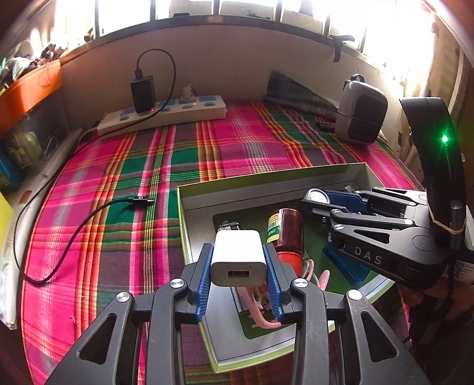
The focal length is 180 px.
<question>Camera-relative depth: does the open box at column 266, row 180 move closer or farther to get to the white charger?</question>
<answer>closer</answer>
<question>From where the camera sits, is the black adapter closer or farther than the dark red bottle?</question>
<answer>farther</answer>
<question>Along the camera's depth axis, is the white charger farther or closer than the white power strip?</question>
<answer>closer</answer>
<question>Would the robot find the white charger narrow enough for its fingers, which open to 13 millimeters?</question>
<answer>no</answer>
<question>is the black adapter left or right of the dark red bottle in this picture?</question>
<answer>left</answer>
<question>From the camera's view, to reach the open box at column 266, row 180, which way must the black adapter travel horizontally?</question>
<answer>right</answer>
